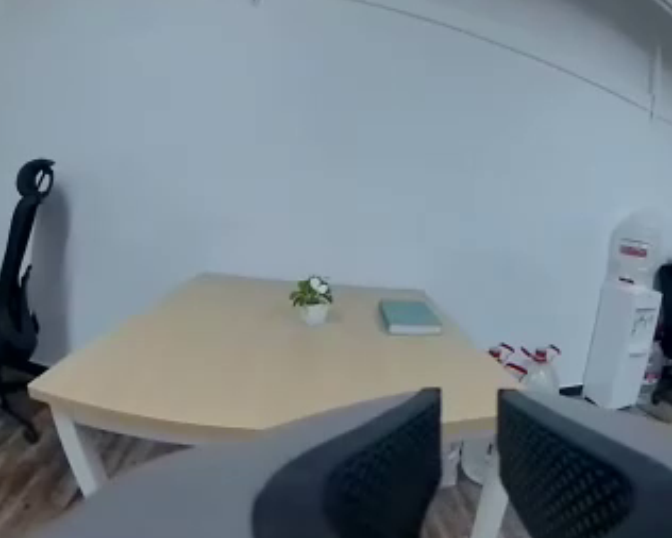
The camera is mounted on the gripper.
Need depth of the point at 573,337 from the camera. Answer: 162.2 cm
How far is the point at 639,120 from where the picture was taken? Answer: 132.8 cm
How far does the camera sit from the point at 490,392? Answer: 60.8 cm
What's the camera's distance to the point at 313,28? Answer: 130.3 cm
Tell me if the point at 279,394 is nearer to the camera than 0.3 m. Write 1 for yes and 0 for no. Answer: 0
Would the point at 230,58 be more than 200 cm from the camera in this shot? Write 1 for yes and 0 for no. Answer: 0
